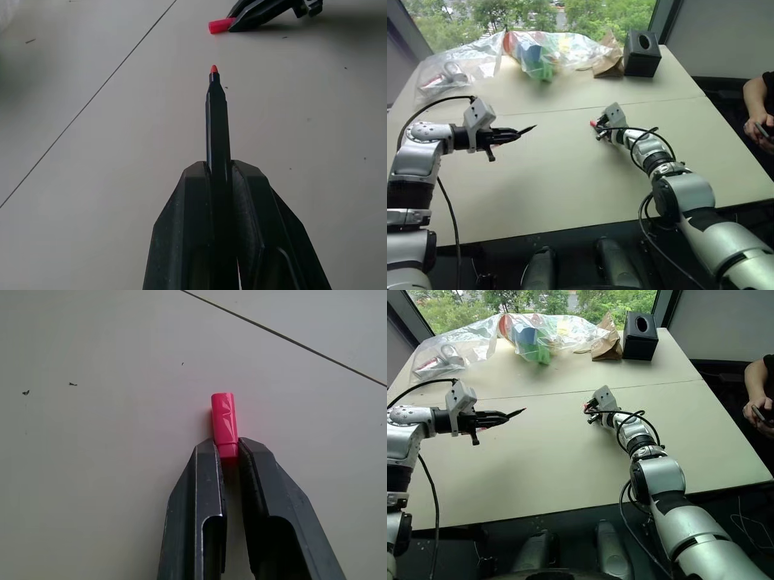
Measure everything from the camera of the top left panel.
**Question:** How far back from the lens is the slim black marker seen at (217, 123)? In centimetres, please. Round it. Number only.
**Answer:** 10

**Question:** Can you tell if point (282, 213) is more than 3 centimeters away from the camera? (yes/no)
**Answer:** yes

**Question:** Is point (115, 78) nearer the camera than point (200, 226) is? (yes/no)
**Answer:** no

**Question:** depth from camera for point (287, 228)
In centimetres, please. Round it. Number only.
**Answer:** 6

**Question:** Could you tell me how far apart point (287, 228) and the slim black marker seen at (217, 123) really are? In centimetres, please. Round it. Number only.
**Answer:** 5

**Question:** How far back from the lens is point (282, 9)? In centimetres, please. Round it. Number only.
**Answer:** 25

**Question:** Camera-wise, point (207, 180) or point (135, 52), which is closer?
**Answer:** point (207, 180)

